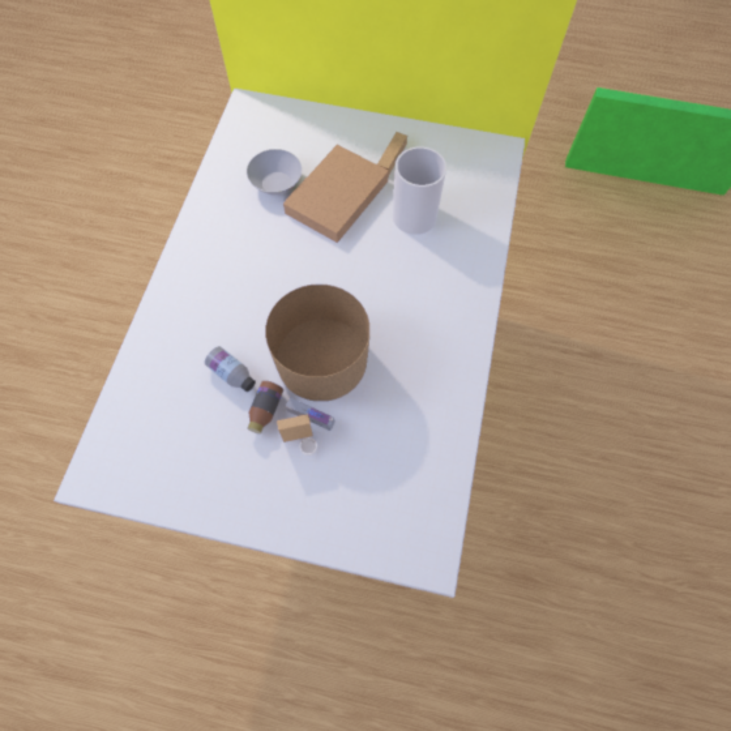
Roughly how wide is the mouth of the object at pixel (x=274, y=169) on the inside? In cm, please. 12.8 centimetres
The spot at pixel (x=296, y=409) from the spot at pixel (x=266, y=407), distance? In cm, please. 5.8 centimetres
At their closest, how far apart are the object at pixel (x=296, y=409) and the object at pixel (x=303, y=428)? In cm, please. 0.9 centimetres
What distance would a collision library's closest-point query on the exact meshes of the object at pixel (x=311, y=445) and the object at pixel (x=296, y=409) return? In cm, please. 3.2 centimetres
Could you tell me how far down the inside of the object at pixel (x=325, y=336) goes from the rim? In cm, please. 13.5 centimetres
